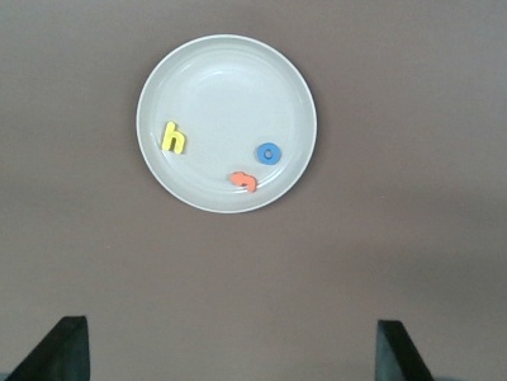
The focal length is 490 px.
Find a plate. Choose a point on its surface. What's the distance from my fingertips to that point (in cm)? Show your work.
Where the fingertips would meet: pixel (237, 330), depth ≈ 16.4 cm
Plate: pixel (224, 111), depth ≈ 55.7 cm
Forward = object depth − fingertip depth = 55.7 − 16.4 = 39.3 cm
Right of the fingertips ≈ -3.9 cm
Down from the fingertips ≈ -10.6 cm
Distance = √(forward² + right² + down²) = √(39.3² + (-3.9)² + (-10.6)²) = 40.9 cm
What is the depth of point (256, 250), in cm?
59.3
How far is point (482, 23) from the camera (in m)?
0.533
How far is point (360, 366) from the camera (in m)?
0.616
